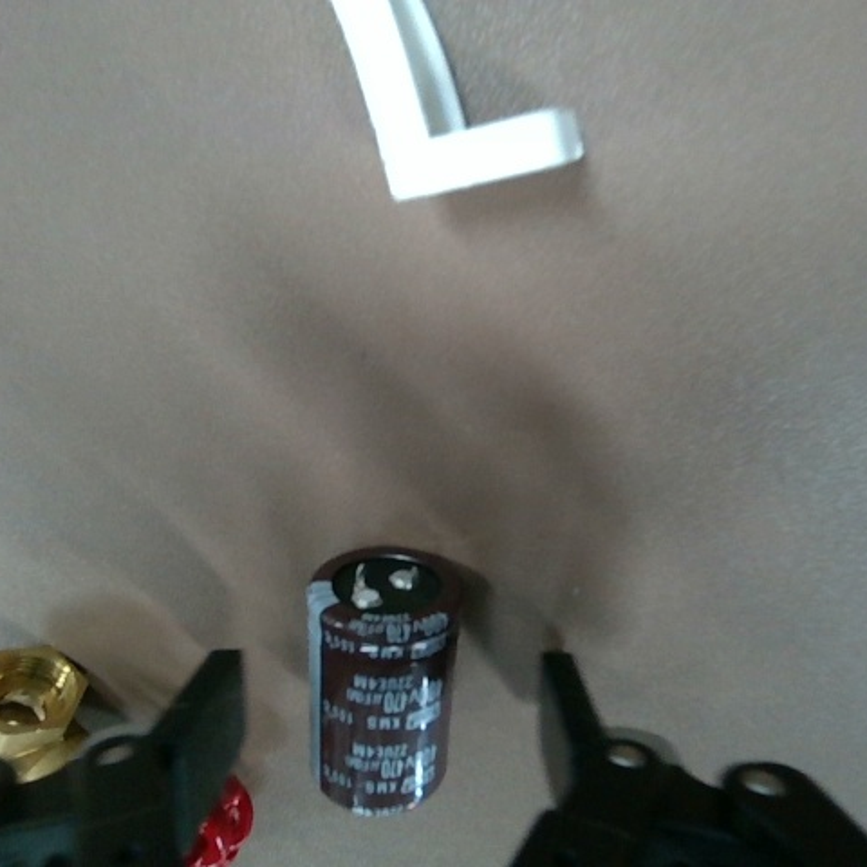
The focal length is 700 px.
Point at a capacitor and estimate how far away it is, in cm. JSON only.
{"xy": [382, 604], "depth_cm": 13.3}
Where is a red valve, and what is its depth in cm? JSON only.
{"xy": [224, 829], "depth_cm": 16.1}
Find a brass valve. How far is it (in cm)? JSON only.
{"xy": [17, 712], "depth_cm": 16.3}
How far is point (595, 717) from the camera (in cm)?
12.8
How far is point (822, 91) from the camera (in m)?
0.109
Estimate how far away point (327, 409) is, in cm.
14.2
